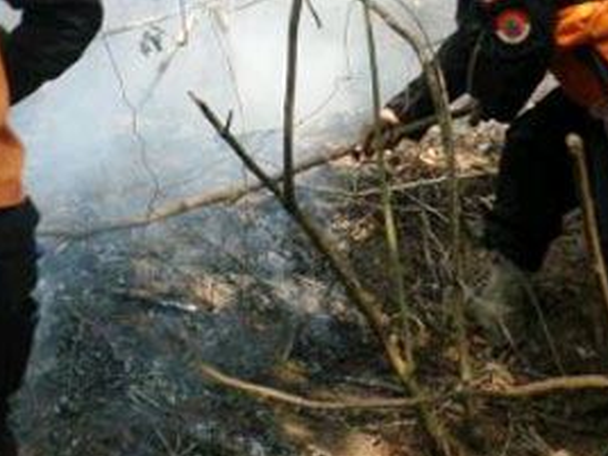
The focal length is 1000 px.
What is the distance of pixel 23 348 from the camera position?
7.49 ft

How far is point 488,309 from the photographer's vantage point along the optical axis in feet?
12.5

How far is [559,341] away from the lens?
3.90 meters

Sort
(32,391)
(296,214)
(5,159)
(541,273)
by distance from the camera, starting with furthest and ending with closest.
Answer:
(541,273)
(32,391)
(296,214)
(5,159)

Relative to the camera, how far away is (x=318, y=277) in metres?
4.18

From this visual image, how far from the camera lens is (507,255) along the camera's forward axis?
376cm

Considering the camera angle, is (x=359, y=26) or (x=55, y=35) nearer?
(x=55, y=35)

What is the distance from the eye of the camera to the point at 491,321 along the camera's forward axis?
3814 millimetres

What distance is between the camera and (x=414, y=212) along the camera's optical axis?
439 cm

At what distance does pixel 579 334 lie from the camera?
12.9ft

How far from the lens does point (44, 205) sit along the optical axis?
4715 mm

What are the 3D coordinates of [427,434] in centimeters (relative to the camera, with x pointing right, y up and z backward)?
(37, -62, -313)

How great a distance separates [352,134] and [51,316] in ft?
8.08

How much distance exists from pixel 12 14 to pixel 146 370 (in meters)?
5.67

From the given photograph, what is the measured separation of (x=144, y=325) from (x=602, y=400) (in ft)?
5.35

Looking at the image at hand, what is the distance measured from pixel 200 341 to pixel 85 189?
1485 millimetres

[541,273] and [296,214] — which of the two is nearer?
[296,214]

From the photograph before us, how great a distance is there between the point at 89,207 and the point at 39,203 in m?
0.28

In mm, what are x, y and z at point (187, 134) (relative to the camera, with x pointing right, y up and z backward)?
(-703, 557, -5906)

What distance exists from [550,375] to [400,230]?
91 centimetres

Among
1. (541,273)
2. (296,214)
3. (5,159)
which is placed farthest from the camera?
(541,273)

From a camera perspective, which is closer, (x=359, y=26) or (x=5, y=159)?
(x=5, y=159)

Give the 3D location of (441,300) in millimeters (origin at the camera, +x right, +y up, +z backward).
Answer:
(532, -281, -4053)
